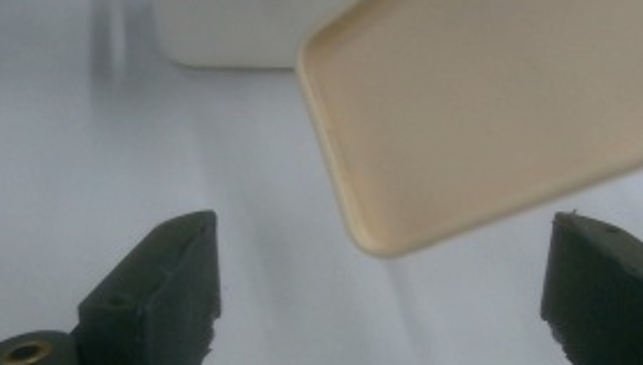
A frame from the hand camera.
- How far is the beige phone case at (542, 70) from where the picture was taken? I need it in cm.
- 13.6 cm
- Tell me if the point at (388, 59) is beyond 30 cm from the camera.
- no
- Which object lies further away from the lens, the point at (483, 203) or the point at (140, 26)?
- the point at (140, 26)
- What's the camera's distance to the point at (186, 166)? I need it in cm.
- 24.5 cm
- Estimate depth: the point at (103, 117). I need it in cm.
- 25.4 cm
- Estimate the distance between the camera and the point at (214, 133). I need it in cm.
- 26.1 cm
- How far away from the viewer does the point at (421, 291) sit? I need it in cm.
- 22.5 cm
